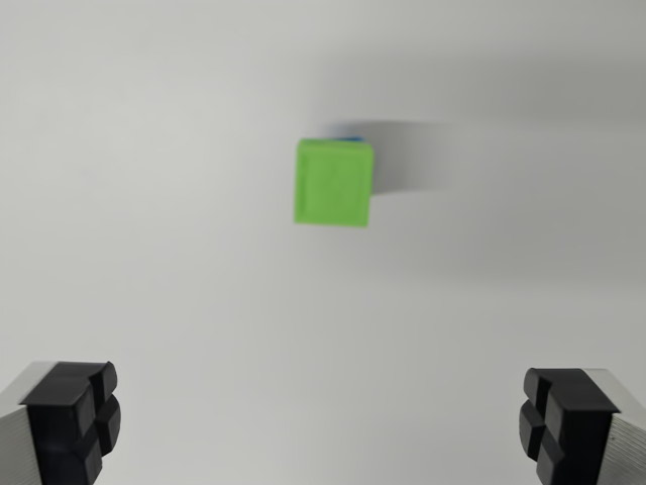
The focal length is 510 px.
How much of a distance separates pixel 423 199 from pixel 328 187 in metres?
0.138

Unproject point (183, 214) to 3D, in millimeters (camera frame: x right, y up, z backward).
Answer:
(-136, 27, -475)

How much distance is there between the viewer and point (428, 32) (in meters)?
0.428

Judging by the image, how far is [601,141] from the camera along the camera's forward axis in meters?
0.450

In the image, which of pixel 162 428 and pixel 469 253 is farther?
pixel 162 428

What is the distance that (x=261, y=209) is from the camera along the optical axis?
18.60 inches

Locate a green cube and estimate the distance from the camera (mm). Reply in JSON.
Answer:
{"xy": [334, 183], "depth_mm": 359}

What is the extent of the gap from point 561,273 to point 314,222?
10.30 inches

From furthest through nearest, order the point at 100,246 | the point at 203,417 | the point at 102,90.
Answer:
1. the point at 203,417
2. the point at 100,246
3. the point at 102,90

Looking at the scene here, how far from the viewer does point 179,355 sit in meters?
0.515

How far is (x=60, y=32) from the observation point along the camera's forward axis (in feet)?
1.419

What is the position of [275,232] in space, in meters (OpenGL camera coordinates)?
(-0.052, 0.011, -0.479)

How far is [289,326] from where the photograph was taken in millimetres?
505

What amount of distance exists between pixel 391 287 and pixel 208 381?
0.210 metres

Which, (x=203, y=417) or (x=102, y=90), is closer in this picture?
(x=102, y=90)

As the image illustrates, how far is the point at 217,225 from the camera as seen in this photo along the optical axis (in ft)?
1.567

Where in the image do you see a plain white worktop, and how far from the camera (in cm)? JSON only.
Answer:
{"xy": [151, 253], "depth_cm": 48.6}

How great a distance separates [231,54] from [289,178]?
0.115m

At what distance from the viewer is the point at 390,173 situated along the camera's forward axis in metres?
0.461
